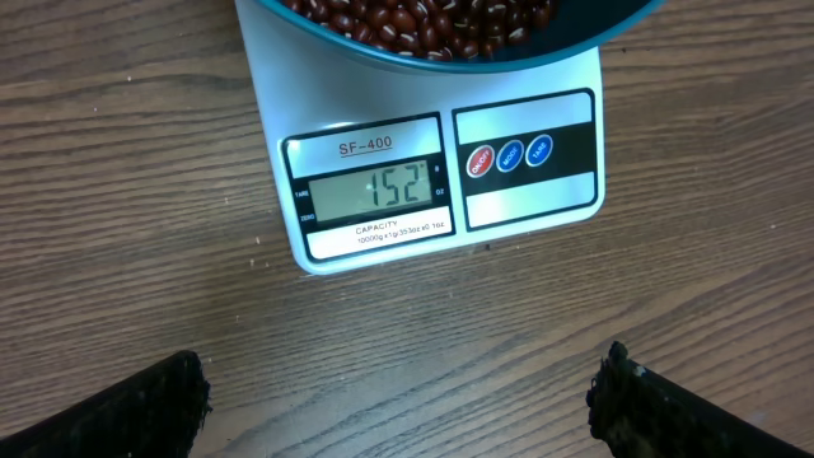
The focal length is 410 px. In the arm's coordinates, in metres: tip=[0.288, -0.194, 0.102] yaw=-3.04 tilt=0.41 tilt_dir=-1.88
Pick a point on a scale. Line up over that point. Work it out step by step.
Scale: at (430, 163)
Spot straight below the gripper: (369, 279)
Error right in the image ≈ 0.025 m
Error up in the image ≈ 0.056 m
Image right, in the arm's axes = (cos(yaw), sin(yaw)) = (cos(-3.04), sin(-3.04)) = (-0.995, -0.101)
Image up, in the arm's axes = (-sin(yaw), cos(yaw)) = (0.101, -0.995)
Move = error right × image right + error up × image up = 0.025 × (-0.995, -0.101) + 0.056 × (0.101, -0.995) = (-0.019, -0.058) m
Goal = tip + move = (0.288, -0.194) + (-0.019, -0.058) = (0.269, -0.252) m
Distance to move = √((-0.019)² + (-0.058)²) = 0.061 m
Lined up to begin with (within 0.02 m)? 0.061 ≥ 0.02, so no
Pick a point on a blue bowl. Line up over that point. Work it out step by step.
Blue bowl: at (592, 19)
Spot straight below the gripper: (369, 279)
Error right in the image ≈ 0.061 m
Error up in the image ≈ 0.096 m
Image right, in the arm's axes = (cos(yaw), sin(yaw)) = (cos(-3.04), sin(-3.04)) = (-0.995, -0.101)
Image up, in the arm's axes = (-sin(yaw), cos(yaw)) = (0.101, -0.995)
Move = error right × image right + error up × image up = 0.061 × (-0.995, -0.101) + 0.096 × (0.101, -0.995) = (-0.051, -0.102) m
Goal = tip + move = (0.288, -0.194) + (-0.051, -0.102) = (0.237, -0.296) m
Distance to move = √((-0.051)² + (-0.102)²) = 0.114 m
Lined up to begin with (within 0.02 m)? 0.114 ≥ 0.02, so no
